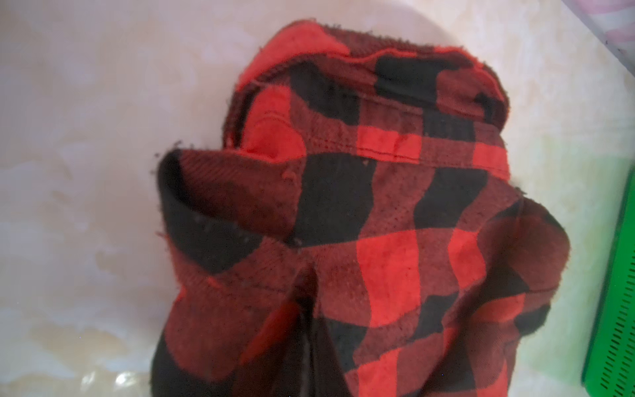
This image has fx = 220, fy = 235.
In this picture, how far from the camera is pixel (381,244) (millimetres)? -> 112
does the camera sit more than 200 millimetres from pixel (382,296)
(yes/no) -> no
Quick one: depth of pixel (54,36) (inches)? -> 2.7
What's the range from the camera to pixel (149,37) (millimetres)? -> 78
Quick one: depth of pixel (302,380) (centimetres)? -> 6.0
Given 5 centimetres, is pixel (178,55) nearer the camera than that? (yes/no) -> no
